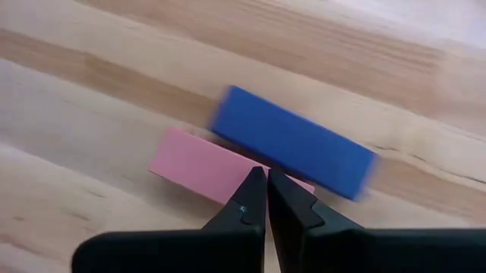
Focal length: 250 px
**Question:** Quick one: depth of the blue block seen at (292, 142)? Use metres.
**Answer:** Estimated at 0.105 m.

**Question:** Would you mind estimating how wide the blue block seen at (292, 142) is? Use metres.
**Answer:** 0.023 m wide.

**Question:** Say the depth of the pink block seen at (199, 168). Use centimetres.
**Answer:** Around 10.5 cm.

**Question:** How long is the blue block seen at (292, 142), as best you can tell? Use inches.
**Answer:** 2.7 in or so.

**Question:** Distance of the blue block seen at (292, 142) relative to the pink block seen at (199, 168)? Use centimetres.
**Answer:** ~4.1 cm

